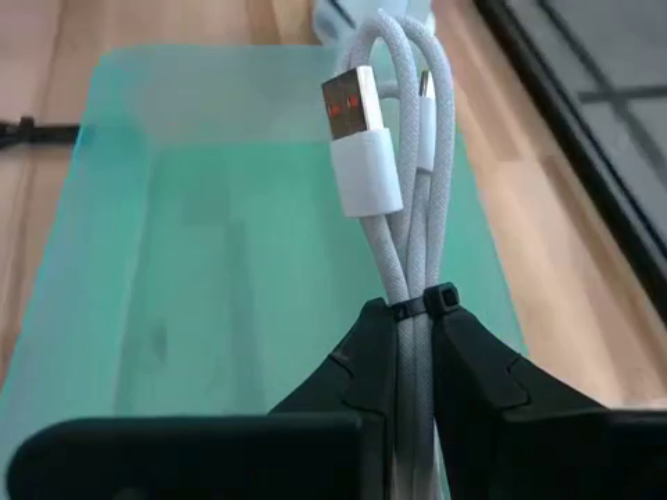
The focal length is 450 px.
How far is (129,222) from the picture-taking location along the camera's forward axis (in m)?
0.273

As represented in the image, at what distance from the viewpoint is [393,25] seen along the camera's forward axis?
0.096 metres

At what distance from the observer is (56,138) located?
29.7 centimetres

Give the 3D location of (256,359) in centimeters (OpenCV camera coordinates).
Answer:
(-3.8, 5.5, 23.3)

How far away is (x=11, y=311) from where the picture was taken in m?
0.243

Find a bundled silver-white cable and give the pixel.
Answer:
(381, 165)

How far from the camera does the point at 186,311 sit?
0.246 metres

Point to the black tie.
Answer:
(423, 302)

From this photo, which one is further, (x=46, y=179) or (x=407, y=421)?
(x=46, y=179)

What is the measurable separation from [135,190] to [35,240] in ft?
0.191

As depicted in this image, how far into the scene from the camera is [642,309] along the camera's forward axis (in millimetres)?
254

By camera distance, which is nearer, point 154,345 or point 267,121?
point 154,345

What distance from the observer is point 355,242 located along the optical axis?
27.2 cm

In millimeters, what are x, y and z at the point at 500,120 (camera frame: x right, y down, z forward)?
(128, -99, 335)

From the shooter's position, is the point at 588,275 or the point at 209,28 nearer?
the point at 588,275

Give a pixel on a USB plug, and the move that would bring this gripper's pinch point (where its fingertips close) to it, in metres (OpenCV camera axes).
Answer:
[356,135], offset (-0.016, -0.042, -0.013)

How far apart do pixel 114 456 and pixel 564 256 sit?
287 millimetres

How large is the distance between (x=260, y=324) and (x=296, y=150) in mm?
125

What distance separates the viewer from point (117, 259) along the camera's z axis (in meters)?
0.261

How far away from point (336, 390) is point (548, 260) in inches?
9.67
